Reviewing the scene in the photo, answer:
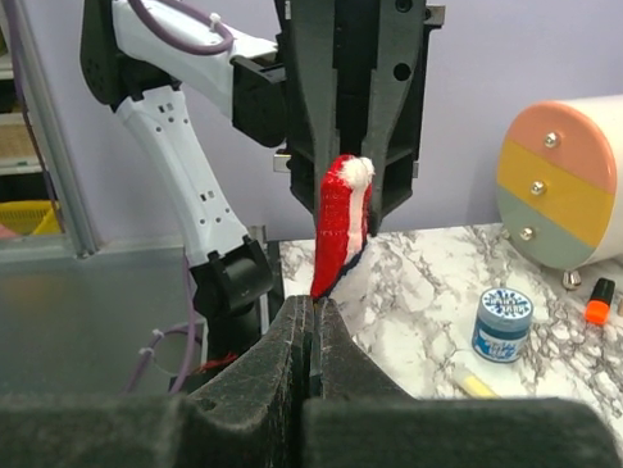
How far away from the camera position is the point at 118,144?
812mm

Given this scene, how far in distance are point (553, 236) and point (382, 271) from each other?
25.7 cm

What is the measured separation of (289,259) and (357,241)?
0.669m

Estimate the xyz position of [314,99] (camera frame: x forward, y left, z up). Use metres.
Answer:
(0.227, -0.002, 0.060)

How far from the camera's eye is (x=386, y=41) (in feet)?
0.755

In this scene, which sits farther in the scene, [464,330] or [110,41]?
[464,330]

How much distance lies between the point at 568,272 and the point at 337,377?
29.20 inches

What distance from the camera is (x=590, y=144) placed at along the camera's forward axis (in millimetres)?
627

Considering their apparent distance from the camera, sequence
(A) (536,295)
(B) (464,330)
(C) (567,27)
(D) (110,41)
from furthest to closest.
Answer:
(C) (567,27) → (A) (536,295) → (B) (464,330) → (D) (110,41)

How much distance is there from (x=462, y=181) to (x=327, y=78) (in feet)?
2.390

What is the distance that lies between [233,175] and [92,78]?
0.338 m

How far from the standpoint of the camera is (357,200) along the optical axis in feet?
0.521

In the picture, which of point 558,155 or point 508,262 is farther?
point 508,262

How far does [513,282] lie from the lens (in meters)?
0.748

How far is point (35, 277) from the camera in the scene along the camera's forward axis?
0.810 m

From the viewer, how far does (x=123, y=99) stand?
537 millimetres

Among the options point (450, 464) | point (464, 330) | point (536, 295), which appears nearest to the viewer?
point (450, 464)

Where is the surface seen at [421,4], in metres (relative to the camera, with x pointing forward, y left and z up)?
(0.229, -0.050, 0.105)

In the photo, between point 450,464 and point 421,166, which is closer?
point 450,464

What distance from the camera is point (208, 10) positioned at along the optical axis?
2.390 feet

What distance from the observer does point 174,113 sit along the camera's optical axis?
1.822 feet

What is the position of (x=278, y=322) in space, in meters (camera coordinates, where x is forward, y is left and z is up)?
(0.119, 0.008, -0.021)

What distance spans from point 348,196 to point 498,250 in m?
0.736
